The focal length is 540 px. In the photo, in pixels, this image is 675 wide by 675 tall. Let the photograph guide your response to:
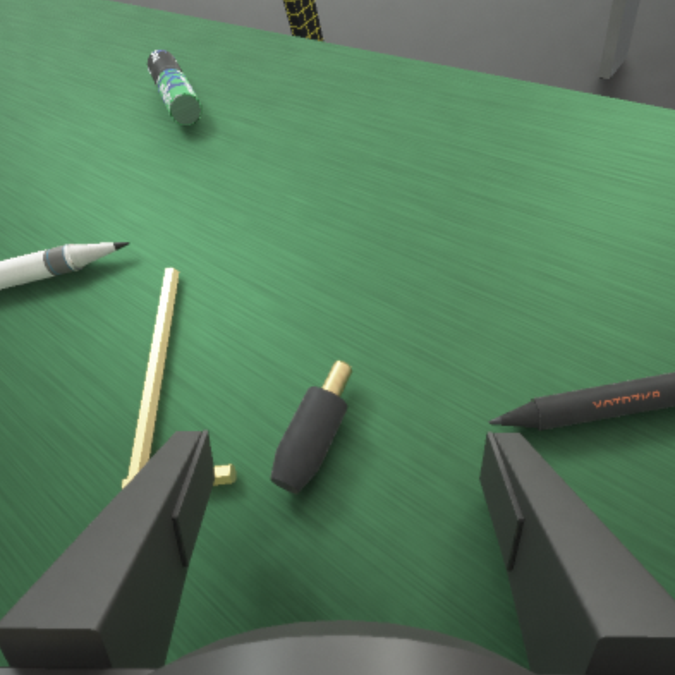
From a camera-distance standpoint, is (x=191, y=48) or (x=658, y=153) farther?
(x=191, y=48)

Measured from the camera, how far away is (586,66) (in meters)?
1.68

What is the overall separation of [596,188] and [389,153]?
7.4cm

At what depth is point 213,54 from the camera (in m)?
0.28

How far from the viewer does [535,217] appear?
17.2 cm

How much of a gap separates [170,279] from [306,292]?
0.05 meters

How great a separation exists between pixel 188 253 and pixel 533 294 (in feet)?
0.39

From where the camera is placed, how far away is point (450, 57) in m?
1.86

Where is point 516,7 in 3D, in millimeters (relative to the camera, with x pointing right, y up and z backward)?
(632, 1167, -1958)

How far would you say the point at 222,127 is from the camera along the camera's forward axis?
0.24 m

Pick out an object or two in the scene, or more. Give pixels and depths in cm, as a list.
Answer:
- battery (174, 88): 23.9 cm
- plug (311, 431): 13.1 cm
- hex key (155, 385): 15.8 cm
- pen (665, 390): 12.3 cm

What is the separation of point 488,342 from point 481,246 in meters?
0.04

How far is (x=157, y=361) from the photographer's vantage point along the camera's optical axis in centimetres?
16.3

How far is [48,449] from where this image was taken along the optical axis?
157mm

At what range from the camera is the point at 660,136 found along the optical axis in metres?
0.18

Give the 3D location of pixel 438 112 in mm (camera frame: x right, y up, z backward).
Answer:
(39, 87, -214)
